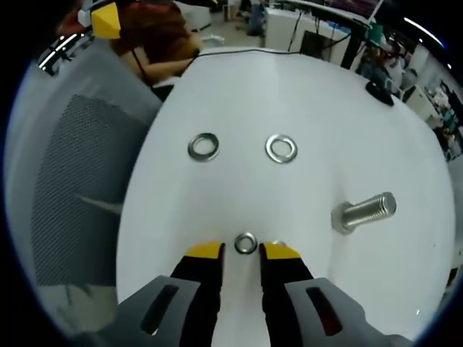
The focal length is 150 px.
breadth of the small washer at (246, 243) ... 1.9 centimeters
